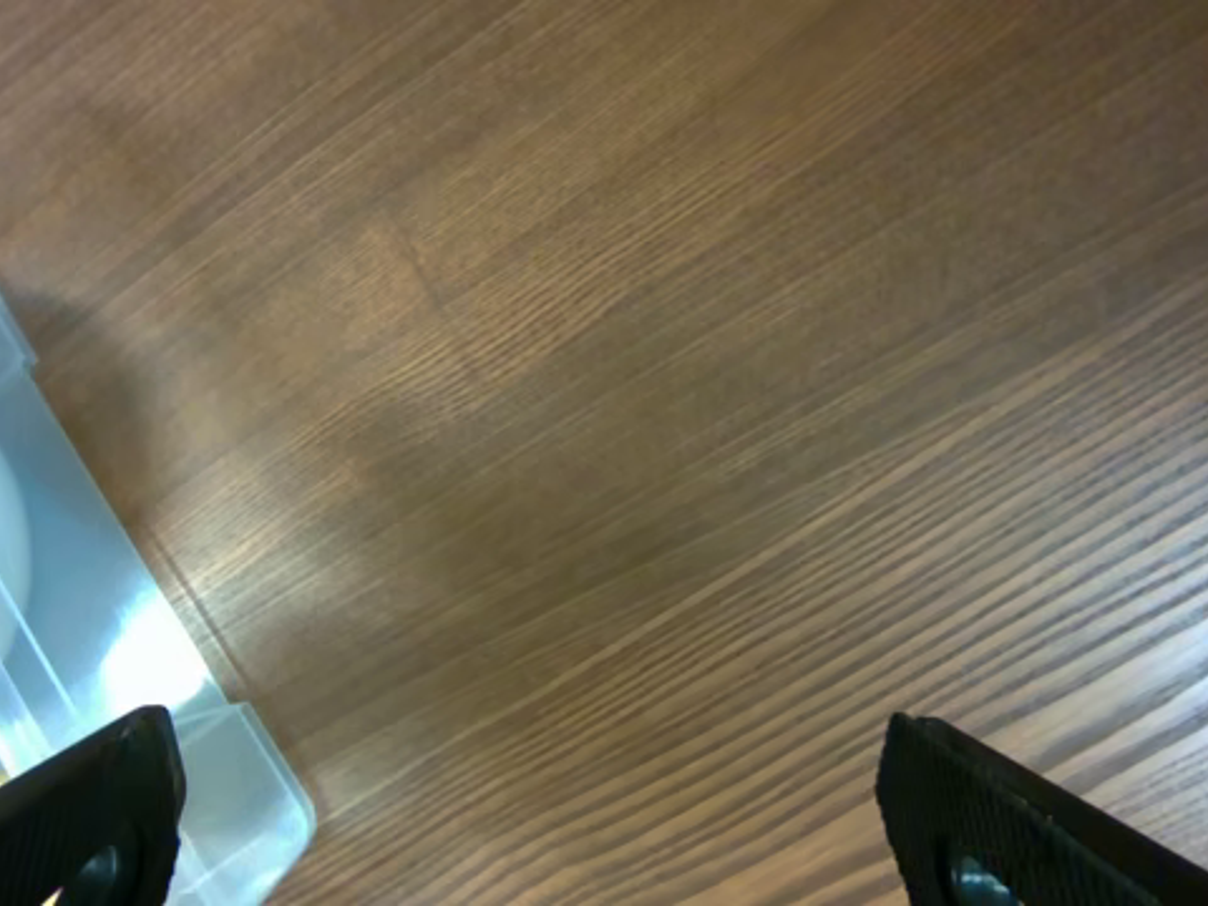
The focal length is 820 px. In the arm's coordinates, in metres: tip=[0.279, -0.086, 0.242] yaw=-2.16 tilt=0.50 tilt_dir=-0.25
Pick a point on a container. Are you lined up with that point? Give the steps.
Container: at (69, 653)
Where the gripper would land: (659, 557)
Error right in the picture ≈ -0.215 m
Error up in the picture ≈ -0.034 m
Picture right, in the arm's axes = (cos(yaw), sin(yaw)) = (cos(-2.16), sin(-2.16)) = (-0.556, -0.831)
Picture up, in the arm's axes = (-sin(yaw), cos(yaw)) = (0.831, -0.556)
Move = error right × picture right + error up × picture up = -0.215 × (-0.556, -0.831) + (-0.034) × (0.831, -0.556) = (0.091, 0.198) m
Goal = tip + move = (0.279, -0.086) + (0.091, 0.198) = (0.370, 0.112) m
Length of the move = √(0.091² + 0.198²) = 0.218 m
Lined up (within 0.02 m)? 0.218 ≥ 0.02, so no
